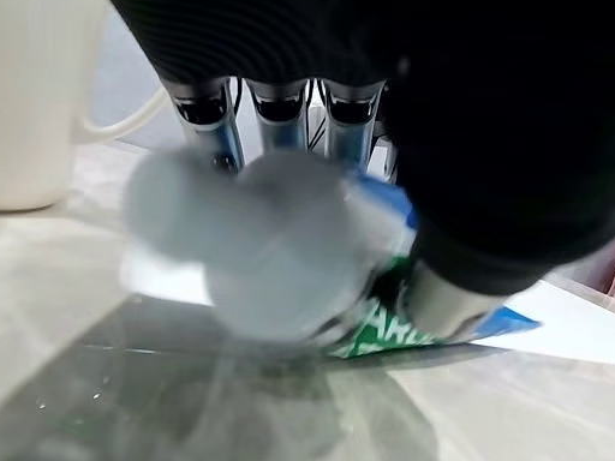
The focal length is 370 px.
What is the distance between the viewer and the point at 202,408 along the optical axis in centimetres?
11.8

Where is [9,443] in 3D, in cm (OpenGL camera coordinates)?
(-7.1, -5.1, -9.2)

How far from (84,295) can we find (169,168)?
74mm

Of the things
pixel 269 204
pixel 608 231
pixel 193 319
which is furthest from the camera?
pixel 193 319

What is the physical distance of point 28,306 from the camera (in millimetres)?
135

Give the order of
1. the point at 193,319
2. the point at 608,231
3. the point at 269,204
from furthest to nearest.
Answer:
the point at 193,319, the point at 269,204, the point at 608,231

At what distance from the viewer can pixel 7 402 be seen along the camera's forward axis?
0.332 feet

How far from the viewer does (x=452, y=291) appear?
0.320ft

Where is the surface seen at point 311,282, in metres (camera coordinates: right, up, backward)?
(0.001, -0.015, -0.109)

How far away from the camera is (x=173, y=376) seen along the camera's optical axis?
12.7 centimetres

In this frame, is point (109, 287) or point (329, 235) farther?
point (109, 287)

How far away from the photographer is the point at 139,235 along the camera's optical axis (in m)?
0.11

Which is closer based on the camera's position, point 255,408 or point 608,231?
point 608,231

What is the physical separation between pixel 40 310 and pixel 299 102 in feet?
0.39

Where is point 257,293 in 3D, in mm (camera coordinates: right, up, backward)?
(-15, -19, -112)

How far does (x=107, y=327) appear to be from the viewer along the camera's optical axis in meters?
0.14

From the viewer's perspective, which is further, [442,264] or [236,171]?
[236,171]

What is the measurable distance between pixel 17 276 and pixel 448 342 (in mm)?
174

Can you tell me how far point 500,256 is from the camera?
0.248 ft

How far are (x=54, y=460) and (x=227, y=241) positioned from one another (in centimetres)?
6.6

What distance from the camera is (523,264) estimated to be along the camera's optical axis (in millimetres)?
77

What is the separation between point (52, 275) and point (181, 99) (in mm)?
98

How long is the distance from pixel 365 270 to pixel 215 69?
0.07 m
